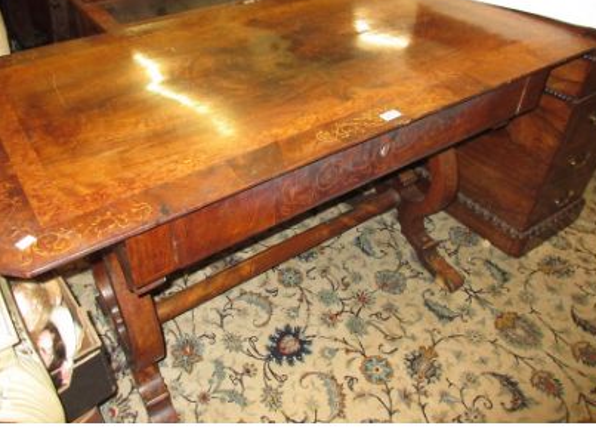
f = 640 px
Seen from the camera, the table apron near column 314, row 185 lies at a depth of 49.9 in.
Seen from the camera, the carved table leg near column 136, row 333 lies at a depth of 57.2 in.
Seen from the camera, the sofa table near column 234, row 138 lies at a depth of 47.7 in.
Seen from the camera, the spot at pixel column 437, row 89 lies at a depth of 53.3 in.
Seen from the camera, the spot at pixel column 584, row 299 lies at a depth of 75.6 in.
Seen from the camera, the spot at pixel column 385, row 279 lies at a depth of 77.9 in.
